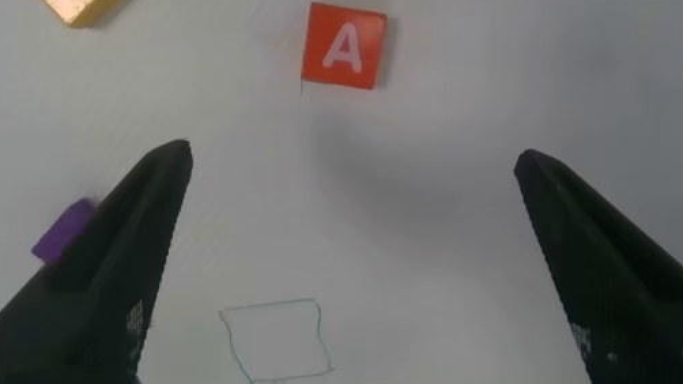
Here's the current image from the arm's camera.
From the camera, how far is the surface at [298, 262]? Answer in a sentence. From the viewpoint of this photo, the surface at [298, 262] is 21.7 cm away.
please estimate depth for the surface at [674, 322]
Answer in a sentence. The range from the camera to the surface at [674, 322] is 7.5 cm.
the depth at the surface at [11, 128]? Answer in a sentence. The surface at [11, 128] is at a depth of 18.8 cm.
